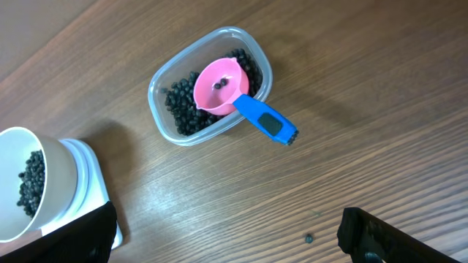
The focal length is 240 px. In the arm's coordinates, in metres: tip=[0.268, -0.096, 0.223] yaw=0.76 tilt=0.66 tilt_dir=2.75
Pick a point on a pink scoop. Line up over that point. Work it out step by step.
Pink scoop: at (215, 99)
Going straight down, the gripper lands at: (285, 184)
Offset right in the picture ≈ -0.089 m
Offset up in the picture ≈ 0.116 m
Picture right, in the arm's axes = (cos(yaw), sin(yaw)) = (cos(0.76), sin(0.76)) = (0.725, 0.689)
Picture up, in the arm's axes = (-sin(yaw), cos(yaw)) = (-0.689, 0.725)
Move = offset right * picture right + offset up * picture up = -0.089 * (0.725, 0.689) + 0.116 * (-0.689, 0.725) = (-0.144, 0.023) m
Target = tip + move = (0.268, -0.096) + (-0.144, 0.023) = (0.124, -0.073) m
Length of the move = sqrt((-0.144)^2 + 0.023^2) = 0.146 m
Lined up before moving (within 0.02 m)? 0.146 >= 0.02, so no
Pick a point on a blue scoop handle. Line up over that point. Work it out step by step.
Blue scoop handle: at (265, 117)
Going straight down, the gripper lands at: (285, 184)
Offset right in the picture ≈ -0.010 m
Offset up in the picture ≈ 0.073 m
Picture right, in the arm's axes = (cos(yaw), sin(yaw)) = (cos(0.76), sin(0.76)) = (0.725, 0.689)
Picture up, in the arm's axes = (-sin(yaw), cos(yaw)) = (-0.689, 0.725)
Move = offset right * picture right + offset up * picture up = -0.010 * (0.725, 0.689) + 0.073 * (-0.689, 0.725) = (-0.058, 0.046) m
Target = tip + move = (0.268, -0.096) + (-0.058, 0.046) = (0.210, -0.050) m
Length of the move = sqrt((-0.058)^2 + 0.046^2) = 0.074 m
Lined up before moving (within 0.02 m)? 0.074 >= 0.02, so no
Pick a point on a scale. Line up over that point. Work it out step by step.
Scale: at (91, 196)
Going straight down, the gripper lands at: (285, 184)
Offset right in the picture ≈ -0.315 m
Offset up in the picture ≈ -0.027 m
Picture right, in the arm's axes = (cos(yaw), sin(yaw)) = (cos(0.76), sin(0.76)) = (0.725, 0.689)
Picture up, in the arm's axes = (-sin(yaw), cos(yaw)) = (-0.689, 0.725)
Move = offset right * picture right + offset up * picture up = -0.315 * (0.725, 0.689) + (-0.027) * (-0.689, 0.725) = (-0.210, -0.237) m
Target = tip + move = (0.268, -0.096) + (-0.210, -0.237) = (0.058, -0.333) m
Length of the move = sqrt((-0.210)^2 + (-0.237)^2) = 0.317 m
Lined up before moving (within 0.02 m)? 0.317 >= 0.02, so no
